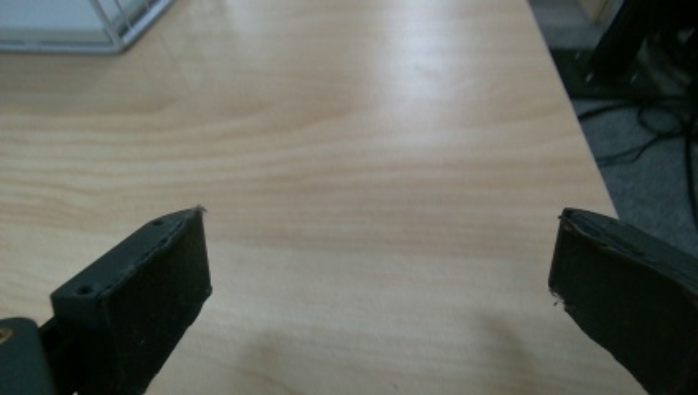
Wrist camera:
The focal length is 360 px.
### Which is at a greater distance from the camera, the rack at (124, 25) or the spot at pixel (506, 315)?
It's the rack at (124, 25).

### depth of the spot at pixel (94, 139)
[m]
Around 0.174 m.

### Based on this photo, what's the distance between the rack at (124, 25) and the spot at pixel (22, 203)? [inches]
Estimated: 5.2 in.

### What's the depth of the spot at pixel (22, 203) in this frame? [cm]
15.0 cm from the camera.

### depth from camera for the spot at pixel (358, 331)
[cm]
The camera is 11.1 cm from the spot at pixel (358, 331).

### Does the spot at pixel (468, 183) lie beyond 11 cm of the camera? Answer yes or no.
yes

